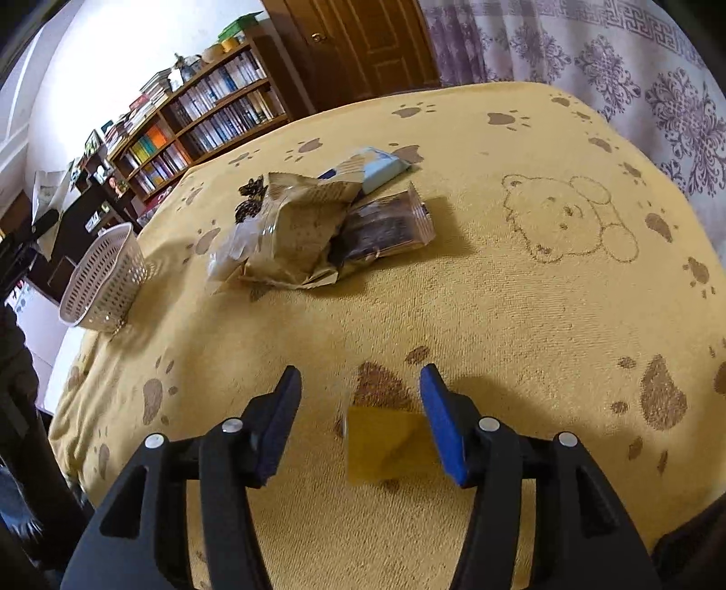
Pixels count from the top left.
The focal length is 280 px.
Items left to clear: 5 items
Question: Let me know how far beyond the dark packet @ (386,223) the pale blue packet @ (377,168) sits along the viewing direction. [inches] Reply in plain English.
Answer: Estimated 2.0 in.

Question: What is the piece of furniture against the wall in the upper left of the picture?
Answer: It is a wooden bookcase filled with books.

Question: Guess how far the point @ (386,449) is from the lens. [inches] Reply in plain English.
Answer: The camera is 4.3 in from the point @ (386,449).

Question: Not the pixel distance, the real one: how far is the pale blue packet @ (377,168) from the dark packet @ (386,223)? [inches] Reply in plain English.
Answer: Roughly 3.2 in in a straight line.

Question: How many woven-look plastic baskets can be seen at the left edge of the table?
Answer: There is one basket.

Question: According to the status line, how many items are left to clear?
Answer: There are 5 items left to clear.

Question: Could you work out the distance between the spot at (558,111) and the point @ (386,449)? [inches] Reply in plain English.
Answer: About 16.3 in.

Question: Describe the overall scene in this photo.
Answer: A black two-fingered gripper reaches over a surface covered with a yellow cloth decorated with brown paw prints. A small pile of wrappers and packets lies towards the far side, with a pale basket off to the left. Behind it are a bookcase, a wooden door and a patterned curtain.

